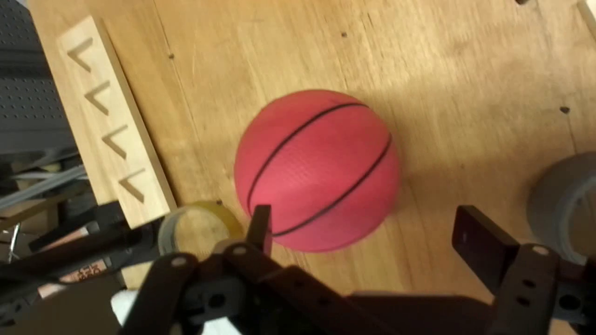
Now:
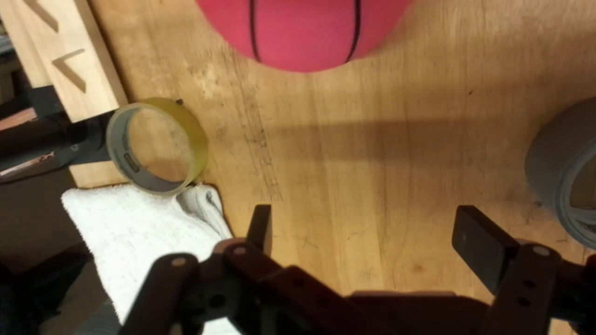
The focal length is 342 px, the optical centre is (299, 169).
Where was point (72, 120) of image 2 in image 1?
[131, 226]
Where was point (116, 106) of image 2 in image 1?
[168, 210]
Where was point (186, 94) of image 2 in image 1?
[225, 195]
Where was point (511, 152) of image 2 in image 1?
[512, 213]
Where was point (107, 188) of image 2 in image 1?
hidden
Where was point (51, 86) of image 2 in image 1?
[116, 201]
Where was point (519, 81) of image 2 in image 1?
[500, 152]
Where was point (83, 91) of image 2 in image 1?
[141, 202]
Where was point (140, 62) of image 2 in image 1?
[187, 174]
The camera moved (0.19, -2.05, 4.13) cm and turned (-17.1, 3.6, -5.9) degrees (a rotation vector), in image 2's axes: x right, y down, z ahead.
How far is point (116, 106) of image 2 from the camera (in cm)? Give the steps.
Match in image 1: (168, 210)
Lens distortion: small
With the camera's turn undone = (168, 210) rotated by (17.1, -3.6, 5.9) degrees = (142, 91)
Disparity in x = 142 - 116 = 26 px
Pixels from centre = 142 - 299 = -157 px
Depth = (focal length * move right - pixels from centre * move ahead) / disparity = (342 * 0.19 - (-157) * 4.13) / 26 = (64.98 - (-648.41)) / 26 = 713.39 / 26 = 27.4 cm
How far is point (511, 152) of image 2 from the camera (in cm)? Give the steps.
Match in image 1: (512, 213)
Lens distortion: small
With the camera's turn undone = (512, 213) rotated by (17.1, -3.6, 5.9) degrees = (483, 130)
Disparity in x = 483 - 511 = -28 px
Pixels from centre = 483 - 299 = 184 px
Depth = (focal length * move right - pixels from centre * move ahead) / disparity = (342 * 0.19 - 184 * 4.13) / (-28) = (64.98 - 759.92) / (-28) = -694.94 / (-28) = 24.8 cm
